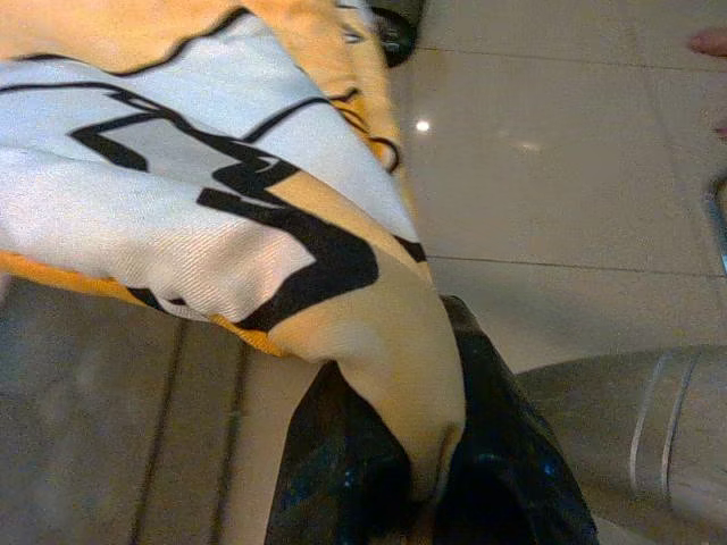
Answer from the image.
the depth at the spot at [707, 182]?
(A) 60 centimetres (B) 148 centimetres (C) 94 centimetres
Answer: (C)
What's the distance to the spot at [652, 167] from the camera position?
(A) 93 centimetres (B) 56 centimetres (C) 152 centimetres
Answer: (A)
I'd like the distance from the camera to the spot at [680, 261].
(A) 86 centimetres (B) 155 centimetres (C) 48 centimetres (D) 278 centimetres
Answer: (A)
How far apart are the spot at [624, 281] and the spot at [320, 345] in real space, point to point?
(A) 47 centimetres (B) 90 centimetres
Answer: (B)
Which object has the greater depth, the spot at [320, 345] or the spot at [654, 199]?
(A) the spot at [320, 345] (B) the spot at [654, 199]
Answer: (B)
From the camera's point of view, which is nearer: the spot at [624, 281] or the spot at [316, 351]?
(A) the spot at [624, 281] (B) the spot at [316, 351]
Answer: (B)
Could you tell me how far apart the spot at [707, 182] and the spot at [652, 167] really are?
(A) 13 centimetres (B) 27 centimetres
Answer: (A)
